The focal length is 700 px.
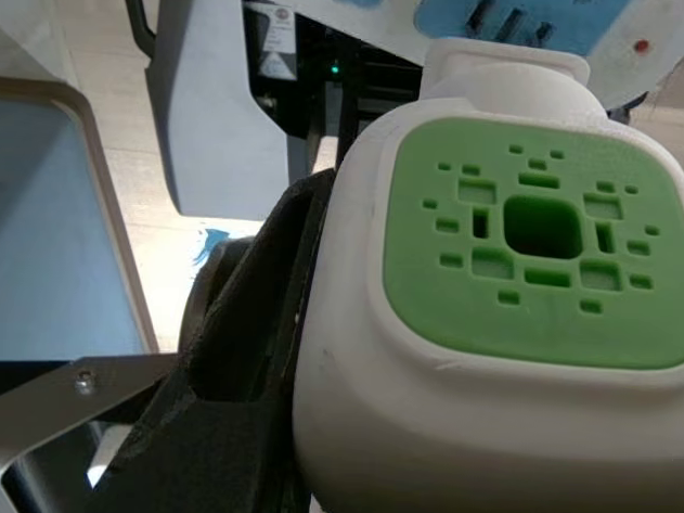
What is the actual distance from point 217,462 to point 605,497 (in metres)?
0.039

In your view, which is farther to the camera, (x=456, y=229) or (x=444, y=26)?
(x=444, y=26)

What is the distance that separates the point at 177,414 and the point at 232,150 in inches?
31.87

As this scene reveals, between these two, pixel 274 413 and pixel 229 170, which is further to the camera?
pixel 229 170

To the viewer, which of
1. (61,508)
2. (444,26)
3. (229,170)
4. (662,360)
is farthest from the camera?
(229,170)

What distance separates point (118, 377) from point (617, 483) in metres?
0.294

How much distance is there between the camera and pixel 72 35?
1100 mm

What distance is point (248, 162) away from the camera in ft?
2.867

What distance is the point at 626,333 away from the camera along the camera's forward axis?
0.238 feet

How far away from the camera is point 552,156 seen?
88 millimetres

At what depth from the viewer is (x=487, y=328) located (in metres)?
0.073

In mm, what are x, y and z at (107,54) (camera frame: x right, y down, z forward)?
(-353, -309, 1107)

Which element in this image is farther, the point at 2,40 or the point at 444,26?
the point at 2,40

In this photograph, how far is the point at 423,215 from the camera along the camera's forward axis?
0.082 metres

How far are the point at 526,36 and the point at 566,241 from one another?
2.42 inches

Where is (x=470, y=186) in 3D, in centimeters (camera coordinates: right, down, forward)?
(1.6, -0.9, 8.5)

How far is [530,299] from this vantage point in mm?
75

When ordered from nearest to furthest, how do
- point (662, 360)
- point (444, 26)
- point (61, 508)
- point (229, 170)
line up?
point (662, 360) → point (444, 26) → point (61, 508) → point (229, 170)

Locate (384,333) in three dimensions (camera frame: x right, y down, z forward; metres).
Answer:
(0.004, 0.008, 0.073)

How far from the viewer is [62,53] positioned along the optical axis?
109.2 cm

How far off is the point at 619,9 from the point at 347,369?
92 mm

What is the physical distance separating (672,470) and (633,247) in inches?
1.02

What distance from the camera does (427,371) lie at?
0.071m
